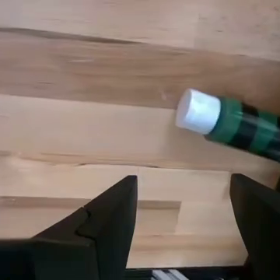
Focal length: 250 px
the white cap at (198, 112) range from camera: 17.2 centimeters
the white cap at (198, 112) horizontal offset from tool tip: Right by 1.2 centimeters
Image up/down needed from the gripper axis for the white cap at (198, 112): Up
